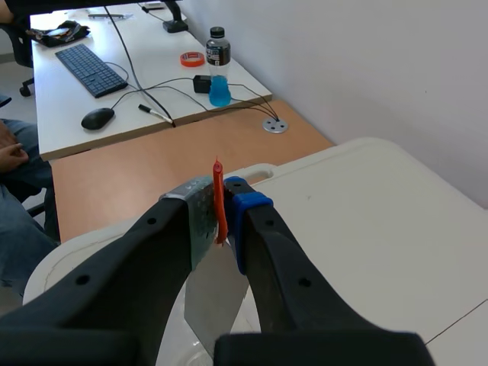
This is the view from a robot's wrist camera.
how wide would u say the blue liquid is
2.3 inches.
